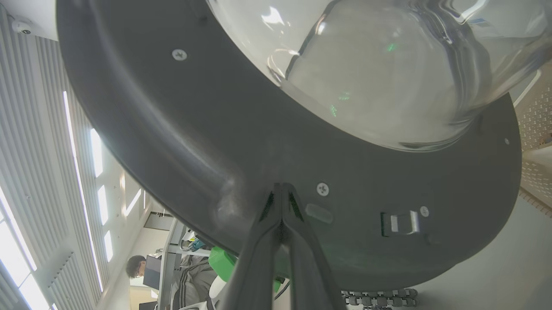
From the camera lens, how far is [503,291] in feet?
1.289

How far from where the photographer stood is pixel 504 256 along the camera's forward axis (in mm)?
410
